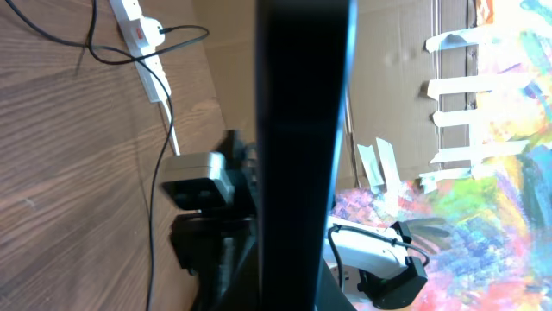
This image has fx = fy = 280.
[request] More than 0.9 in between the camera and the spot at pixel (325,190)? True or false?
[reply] true
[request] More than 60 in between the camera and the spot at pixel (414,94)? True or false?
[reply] false
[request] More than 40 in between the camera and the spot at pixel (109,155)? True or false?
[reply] false
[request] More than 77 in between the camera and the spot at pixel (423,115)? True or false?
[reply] false
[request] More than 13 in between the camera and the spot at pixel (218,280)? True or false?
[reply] false
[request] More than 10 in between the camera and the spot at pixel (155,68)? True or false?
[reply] true
